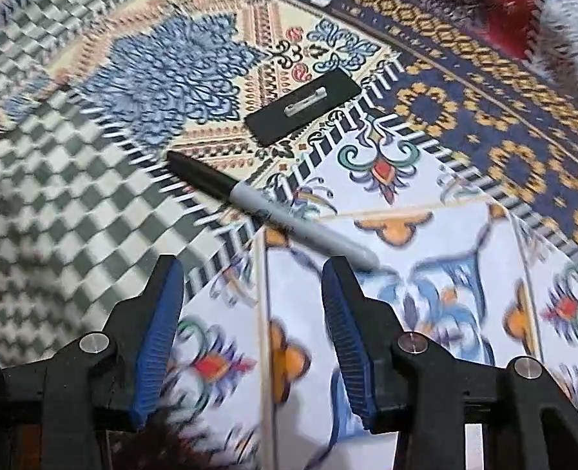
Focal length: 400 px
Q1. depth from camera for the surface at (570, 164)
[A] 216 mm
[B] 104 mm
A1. [A] 216 mm

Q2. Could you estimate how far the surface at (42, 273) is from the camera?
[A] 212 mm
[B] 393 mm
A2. [A] 212 mm

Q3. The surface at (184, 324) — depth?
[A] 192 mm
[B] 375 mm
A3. [A] 192 mm

